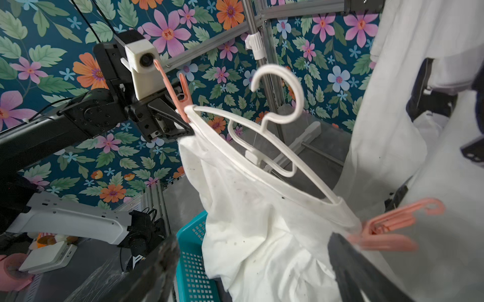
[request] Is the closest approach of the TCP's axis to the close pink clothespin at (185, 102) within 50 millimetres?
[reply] no
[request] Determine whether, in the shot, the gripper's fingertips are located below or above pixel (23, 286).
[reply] above
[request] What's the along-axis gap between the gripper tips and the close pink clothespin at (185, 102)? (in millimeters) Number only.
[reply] 178
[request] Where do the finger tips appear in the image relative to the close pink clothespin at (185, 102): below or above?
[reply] below
